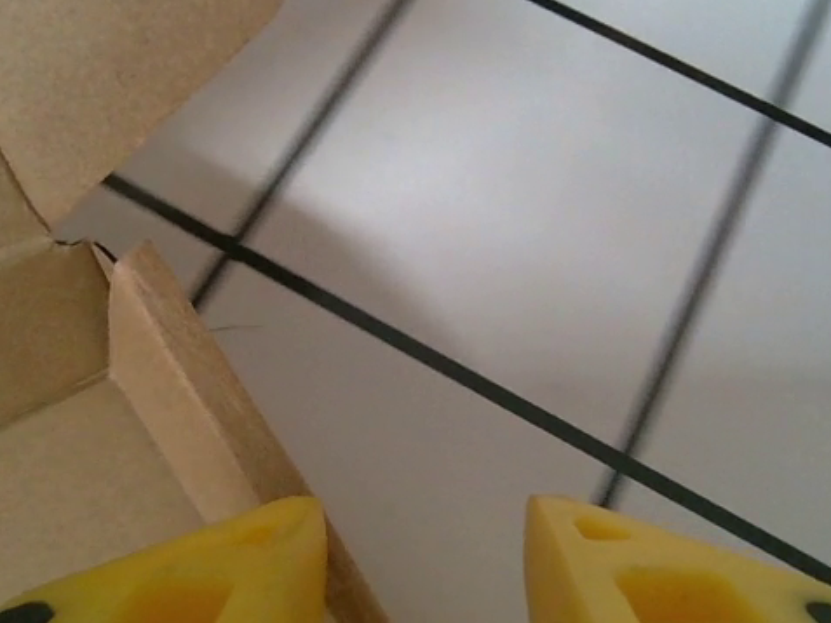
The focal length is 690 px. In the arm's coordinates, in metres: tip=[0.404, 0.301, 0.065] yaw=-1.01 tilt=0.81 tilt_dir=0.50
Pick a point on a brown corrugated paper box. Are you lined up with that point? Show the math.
Brown corrugated paper box: at (53, 418)
Where the gripper would land if lowered straight down: (410, 535)
Error right in the picture ≈ -0.071 m
Error up in the picture ≈ 0.024 m
Picture right, in the arm's axes = (cos(yaw), sin(yaw)) = (cos(-1.01), sin(-1.01)) = (0.532, -0.847)
Picture up, in the arm's axes = (-sin(yaw), cos(yaw)) = (0.847, 0.532)
Move = error right × picture right + error up × picture up = -0.071 × (0.532, -0.847) + 0.024 × (0.847, 0.532) = (-0.017, 0.073) m
Goal = tip + move = (0.404, 0.301) + (-0.017, 0.073) = (0.387, 0.374) m
Length of the move = √((-0.017)² + 0.073²) = 0.075 m
Lined up (within 0.02 m)? 0.075 ≥ 0.02, so no
